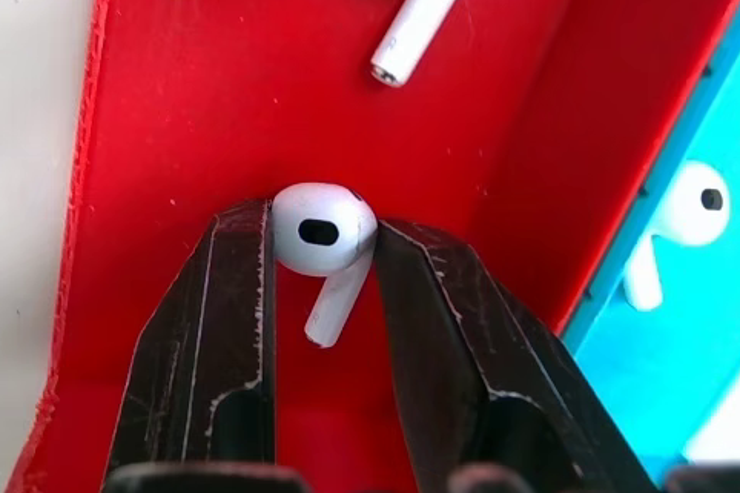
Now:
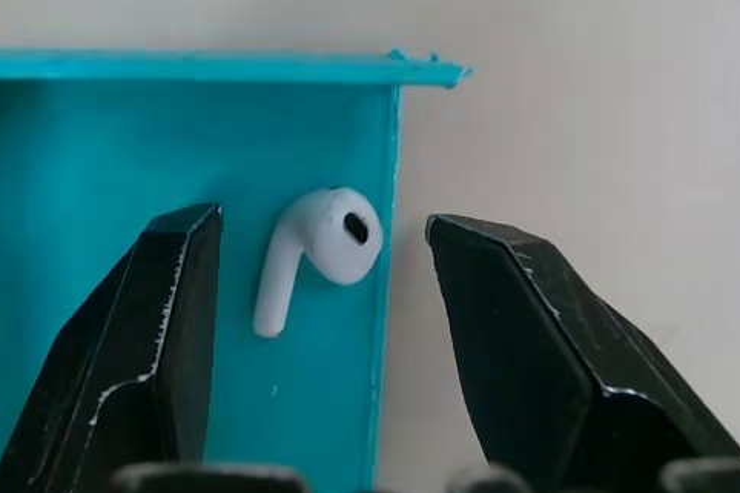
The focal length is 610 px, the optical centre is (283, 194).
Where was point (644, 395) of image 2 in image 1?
on the gripper
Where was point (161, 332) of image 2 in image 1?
on the gripper
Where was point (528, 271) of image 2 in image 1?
on the gripper
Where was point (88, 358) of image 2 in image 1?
on the gripper
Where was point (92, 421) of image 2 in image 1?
on the gripper
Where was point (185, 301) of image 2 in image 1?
on the gripper
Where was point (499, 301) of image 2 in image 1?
on the gripper
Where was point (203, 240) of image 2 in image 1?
on the gripper
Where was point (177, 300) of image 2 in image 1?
on the gripper
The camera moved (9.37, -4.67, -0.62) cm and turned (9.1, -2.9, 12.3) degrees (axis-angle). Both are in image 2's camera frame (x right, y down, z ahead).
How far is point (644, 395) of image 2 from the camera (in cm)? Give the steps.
Match in image 1: it moves with the camera, so can't triangulate
Depth by eye ≈ 5.9 cm
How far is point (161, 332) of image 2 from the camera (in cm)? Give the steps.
Match in image 1: it moves with the camera, so can't triangulate
Depth by eye ≈ 6.4 cm
